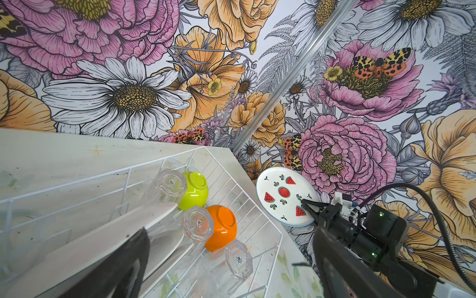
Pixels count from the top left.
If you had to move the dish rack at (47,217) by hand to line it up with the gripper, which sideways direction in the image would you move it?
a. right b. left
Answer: a
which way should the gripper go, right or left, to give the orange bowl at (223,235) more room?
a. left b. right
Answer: b
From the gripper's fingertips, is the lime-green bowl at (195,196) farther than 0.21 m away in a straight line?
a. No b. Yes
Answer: b
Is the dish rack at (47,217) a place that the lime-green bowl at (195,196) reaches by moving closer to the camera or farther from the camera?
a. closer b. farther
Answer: a
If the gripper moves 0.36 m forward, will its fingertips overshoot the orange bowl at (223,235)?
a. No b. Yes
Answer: b
